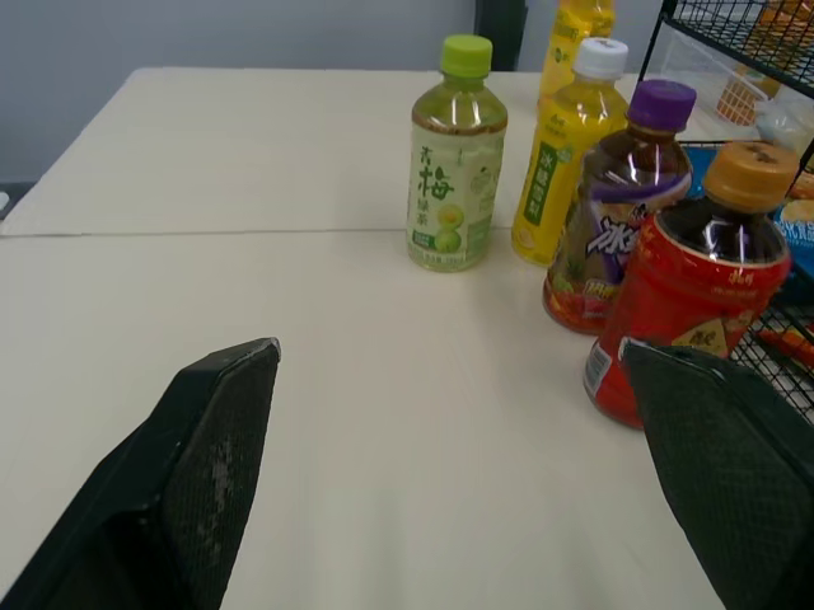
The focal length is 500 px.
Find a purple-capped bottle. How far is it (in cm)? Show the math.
Location: (637, 172)
Edge pixels: (550, 313), (688, 88)
Size in pixels = √((688 − 550)² + (313 − 88)²) = 264 px
Real size ≈ 15.0 cm
Distance = focal length × real size ÷ size in pixels = 500 × 15.0 ÷ 264 = 28.4 cm
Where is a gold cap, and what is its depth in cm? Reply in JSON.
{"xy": [751, 174], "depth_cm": 19.8}
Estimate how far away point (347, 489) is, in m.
0.240
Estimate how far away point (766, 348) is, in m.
0.320
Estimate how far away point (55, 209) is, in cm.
41.4
